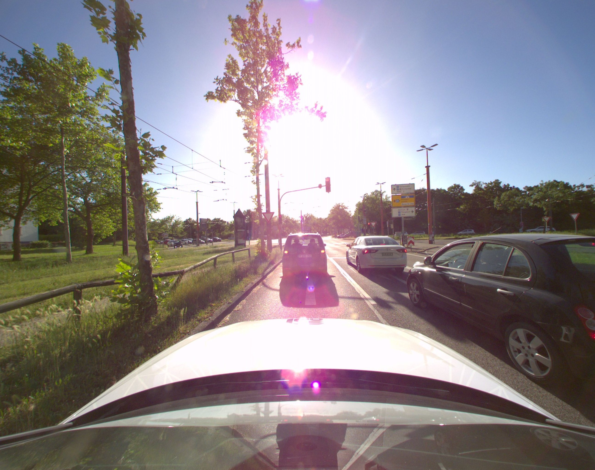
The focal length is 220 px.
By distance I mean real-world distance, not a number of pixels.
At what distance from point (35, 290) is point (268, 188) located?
10966 mm

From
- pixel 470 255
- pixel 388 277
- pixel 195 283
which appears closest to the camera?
pixel 470 255

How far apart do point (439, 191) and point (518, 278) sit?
234ft

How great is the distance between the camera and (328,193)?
17214 millimetres

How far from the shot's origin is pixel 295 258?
26.6ft

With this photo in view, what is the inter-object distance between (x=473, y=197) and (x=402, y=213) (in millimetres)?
56301

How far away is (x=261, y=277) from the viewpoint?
24.8 feet

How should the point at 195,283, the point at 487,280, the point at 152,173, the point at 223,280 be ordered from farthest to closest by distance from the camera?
the point at 223,280, the point at 195,283, the point at 152,173, the point at 487,280

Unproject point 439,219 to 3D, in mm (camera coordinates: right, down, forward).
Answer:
(39538, -4095, 63779)

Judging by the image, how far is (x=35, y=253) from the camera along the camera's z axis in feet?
92.8

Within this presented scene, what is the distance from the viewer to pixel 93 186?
23.7 metres

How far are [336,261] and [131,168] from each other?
10567 mm

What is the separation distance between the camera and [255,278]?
7412mm

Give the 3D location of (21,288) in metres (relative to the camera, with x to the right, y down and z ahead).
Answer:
(-8.49, 1.64, 6.76)

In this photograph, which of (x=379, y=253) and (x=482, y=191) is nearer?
(x=379, y=253)

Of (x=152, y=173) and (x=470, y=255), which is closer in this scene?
(x=470, y=255)

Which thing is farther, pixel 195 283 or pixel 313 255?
pixel 313 255

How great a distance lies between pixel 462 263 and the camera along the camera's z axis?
3.68 metres

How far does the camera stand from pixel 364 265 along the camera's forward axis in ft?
27.6

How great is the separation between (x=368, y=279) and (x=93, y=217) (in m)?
36.1

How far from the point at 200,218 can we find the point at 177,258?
4132 cm

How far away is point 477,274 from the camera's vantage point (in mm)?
3183

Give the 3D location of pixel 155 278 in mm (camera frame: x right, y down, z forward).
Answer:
(-2475, 741, 3761)
